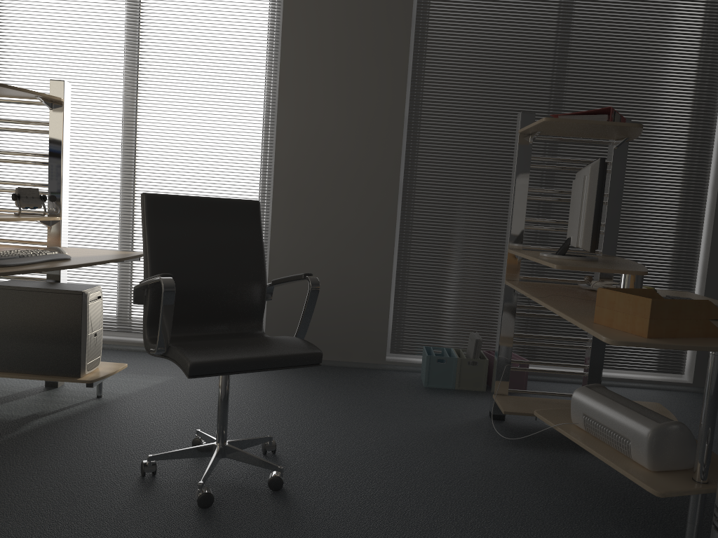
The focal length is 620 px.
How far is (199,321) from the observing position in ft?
8.07

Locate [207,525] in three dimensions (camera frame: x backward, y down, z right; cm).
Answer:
(-200, 83, -49)

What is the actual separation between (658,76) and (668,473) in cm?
284

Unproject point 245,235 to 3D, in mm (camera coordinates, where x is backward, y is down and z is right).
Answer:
(-2569, -138, -471)

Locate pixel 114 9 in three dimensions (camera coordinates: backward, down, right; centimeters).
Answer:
(-404, -169, -159)

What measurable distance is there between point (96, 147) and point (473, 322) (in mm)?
2701

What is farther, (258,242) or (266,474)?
(258,242)

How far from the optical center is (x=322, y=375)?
3815 millimetres

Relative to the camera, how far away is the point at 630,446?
2.04m

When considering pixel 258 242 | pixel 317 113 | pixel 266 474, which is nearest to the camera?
pixel 266 474

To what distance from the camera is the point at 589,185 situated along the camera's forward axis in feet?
8.06

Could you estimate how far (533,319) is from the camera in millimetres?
4091

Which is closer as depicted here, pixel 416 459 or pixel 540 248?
pixel 416 459

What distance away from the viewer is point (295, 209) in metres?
3.97

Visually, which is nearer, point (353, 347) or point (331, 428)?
point (331, 428)

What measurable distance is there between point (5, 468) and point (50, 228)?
1293mm

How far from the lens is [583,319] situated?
81.9 inches

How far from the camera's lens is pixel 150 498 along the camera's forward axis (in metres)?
2.15

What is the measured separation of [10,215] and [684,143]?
390 cm

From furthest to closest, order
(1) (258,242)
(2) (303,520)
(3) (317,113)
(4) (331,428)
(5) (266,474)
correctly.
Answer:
(3) (317,113) > (4) (331,428) > (1) (258,242) > (5) (266,474) > (2) (303,520)

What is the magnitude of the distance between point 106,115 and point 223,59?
32.9 inches

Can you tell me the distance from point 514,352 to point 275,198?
6.09ft

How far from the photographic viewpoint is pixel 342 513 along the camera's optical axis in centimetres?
214
